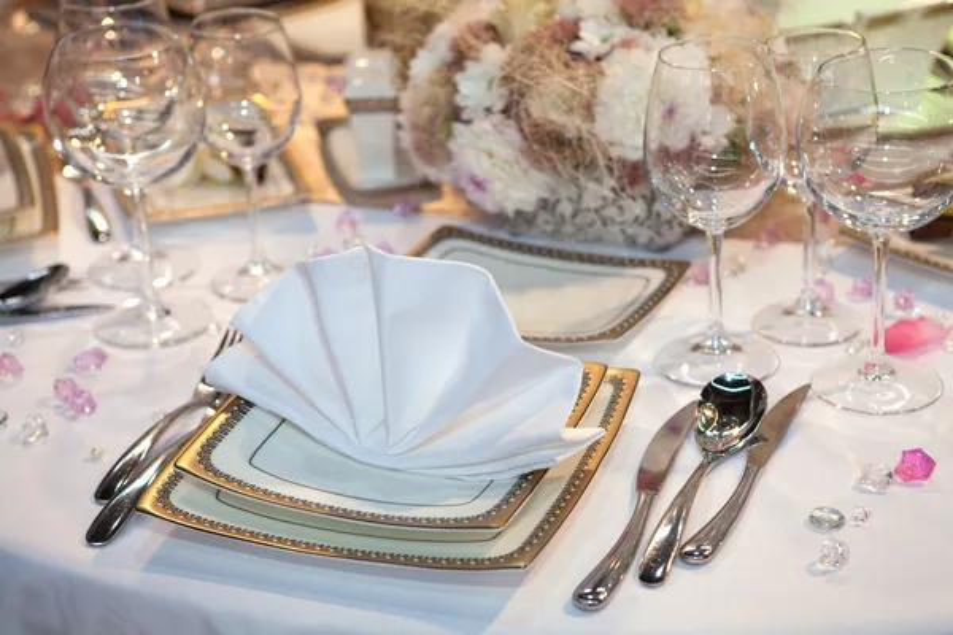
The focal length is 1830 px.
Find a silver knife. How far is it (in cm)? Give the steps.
Position in the image: (636, 526)
Opposite edges: (588, 610), (691, 402)
Size in the image = sqrt((691 - 588)**2 + (610 - 402)**2) = 232 px
True size ~ 13.0 cm
Distance from the camera = focal length * true size / size in the image = 1830 * 13.0 / 232 = 102.5 cm
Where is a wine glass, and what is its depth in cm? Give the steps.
Position in the image: (880, 192)
Opposite edges: (877, 411), (880, 50)
Size in the image = sqrt((880 - 877)**2 + (411 - 50)**2) = 361 px
True size ~ 21.9 cm
Distance from the camera = focal length * true size / size in the image = 1830 * 21.9 / 361 = 111.0 cm
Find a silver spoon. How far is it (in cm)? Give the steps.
Position in the image: (715, 445)
Opposite edges: (644, 583), (747, 375)
Size in the image = sqrt((747 - 644)**2 + (583 - 375)**2) = 232 px
True size ~ 14.0 cm
Distance from the camera = focal length * true size / size in the image = 1830 * 14.0 / 232 = 110.4 cm
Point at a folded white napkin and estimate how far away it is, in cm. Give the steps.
Position in the image: (404, 369)
Opposite edges: (232, 321), (601, 432)
Size in the image = sqrt((601 - 232)**2 + (432 - 321)**2) = 385 px
True size ~ 22.8 cm
Distance from the camera = focal length * true size / size in the image = 1830 * 22.8 / 385 = 108.4 cm
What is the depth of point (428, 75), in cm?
144.2
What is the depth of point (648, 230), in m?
1.388
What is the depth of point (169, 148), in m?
1.294
